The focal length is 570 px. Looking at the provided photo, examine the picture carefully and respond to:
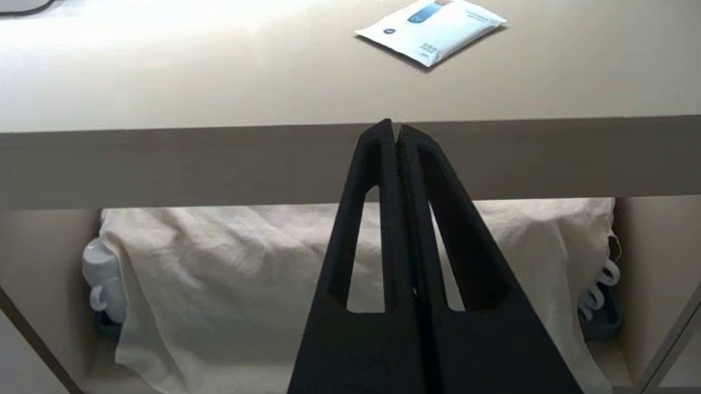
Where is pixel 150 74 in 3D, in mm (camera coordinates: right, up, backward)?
(-191, 118, -531)

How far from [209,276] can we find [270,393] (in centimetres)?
19.3

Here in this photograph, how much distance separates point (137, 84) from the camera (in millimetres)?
519

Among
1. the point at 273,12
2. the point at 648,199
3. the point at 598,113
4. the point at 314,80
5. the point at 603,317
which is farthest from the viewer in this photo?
the point at 603,317

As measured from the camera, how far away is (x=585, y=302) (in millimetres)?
826

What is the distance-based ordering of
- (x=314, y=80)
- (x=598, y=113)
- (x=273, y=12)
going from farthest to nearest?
1. (x=273, y=12)
2. (x=314, y=80)
3. (x=598, y=113)

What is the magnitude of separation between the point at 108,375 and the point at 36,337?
158 mm

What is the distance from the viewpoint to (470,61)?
0.52 meters

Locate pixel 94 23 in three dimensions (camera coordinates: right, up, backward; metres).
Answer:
(-0.284, 0.192, -0.610)

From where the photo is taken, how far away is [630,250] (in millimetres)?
786

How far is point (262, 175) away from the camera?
1.656 ft

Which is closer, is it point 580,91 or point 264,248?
point 580,91

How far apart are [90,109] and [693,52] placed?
1.818 ft

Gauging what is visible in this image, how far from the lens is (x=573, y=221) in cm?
75.3

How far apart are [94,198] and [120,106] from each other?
96 millimetres

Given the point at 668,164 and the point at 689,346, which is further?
the point at 689,346

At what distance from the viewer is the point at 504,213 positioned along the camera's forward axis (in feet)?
2.47

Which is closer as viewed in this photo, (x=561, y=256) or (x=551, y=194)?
(x=551, y=194)

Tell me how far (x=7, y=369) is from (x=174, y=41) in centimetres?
51.3

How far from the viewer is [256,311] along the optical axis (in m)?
0.83

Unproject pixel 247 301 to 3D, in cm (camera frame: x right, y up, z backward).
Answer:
(-15.0, -15.1, -82.5)

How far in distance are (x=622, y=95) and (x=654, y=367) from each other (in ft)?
1.55

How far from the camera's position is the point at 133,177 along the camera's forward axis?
0.51 meters
